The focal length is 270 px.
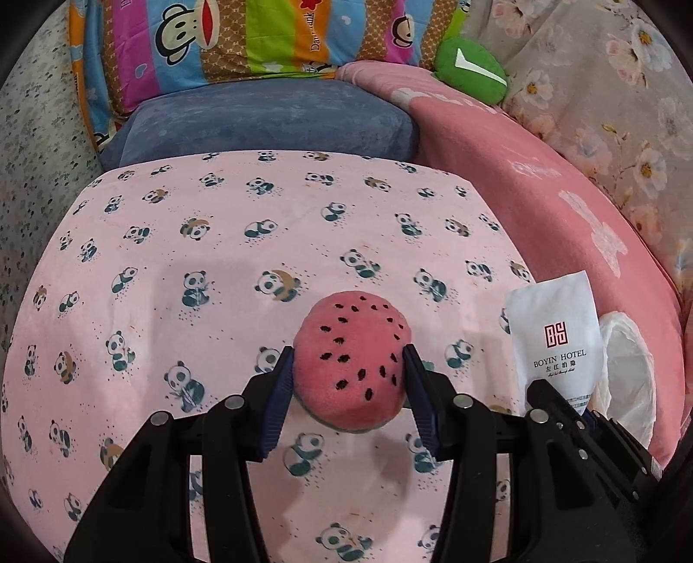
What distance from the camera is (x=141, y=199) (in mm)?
252

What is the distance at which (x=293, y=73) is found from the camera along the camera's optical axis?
678 mm

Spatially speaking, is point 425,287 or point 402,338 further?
point 425,287

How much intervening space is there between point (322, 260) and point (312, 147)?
380mm

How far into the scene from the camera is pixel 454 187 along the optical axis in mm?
382

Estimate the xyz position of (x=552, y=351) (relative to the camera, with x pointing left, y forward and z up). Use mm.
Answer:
(-129, 127, -45)

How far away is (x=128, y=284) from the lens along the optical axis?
0.610 ft

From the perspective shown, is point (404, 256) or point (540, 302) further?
point (404, 256)

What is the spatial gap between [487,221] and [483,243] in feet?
0.20

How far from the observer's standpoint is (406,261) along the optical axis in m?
0.26

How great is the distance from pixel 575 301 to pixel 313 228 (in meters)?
0.24

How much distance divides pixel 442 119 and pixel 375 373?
64.4 cm

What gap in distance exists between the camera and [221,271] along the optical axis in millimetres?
214

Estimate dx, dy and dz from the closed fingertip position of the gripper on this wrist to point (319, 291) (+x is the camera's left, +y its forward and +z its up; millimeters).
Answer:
(23, 91, 27)

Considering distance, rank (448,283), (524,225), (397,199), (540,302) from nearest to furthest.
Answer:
(540,302)
(448,283)
(397,199)
(524,225)

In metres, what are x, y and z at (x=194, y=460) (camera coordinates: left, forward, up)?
(0.102, 0.126, -0.120)

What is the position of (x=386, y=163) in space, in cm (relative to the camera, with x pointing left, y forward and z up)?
(-6.1, 38.1, 18.2)

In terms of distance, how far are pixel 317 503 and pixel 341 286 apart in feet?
0.56

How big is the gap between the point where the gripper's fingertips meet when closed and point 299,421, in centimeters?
7.2

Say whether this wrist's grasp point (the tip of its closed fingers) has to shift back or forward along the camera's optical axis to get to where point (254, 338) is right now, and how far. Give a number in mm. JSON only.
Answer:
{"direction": "forward", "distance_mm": 56}

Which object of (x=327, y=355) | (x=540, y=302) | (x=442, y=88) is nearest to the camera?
(x=327, y=355)

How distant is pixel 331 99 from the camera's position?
1.922ft

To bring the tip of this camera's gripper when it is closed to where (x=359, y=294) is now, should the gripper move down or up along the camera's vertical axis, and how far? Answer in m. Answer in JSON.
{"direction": "up", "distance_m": 0.028}

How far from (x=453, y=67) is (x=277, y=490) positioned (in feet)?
4.37

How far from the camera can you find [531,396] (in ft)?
0.42

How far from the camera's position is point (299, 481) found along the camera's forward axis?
134 millimetres

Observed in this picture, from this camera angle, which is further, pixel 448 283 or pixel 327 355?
pixel 448 283
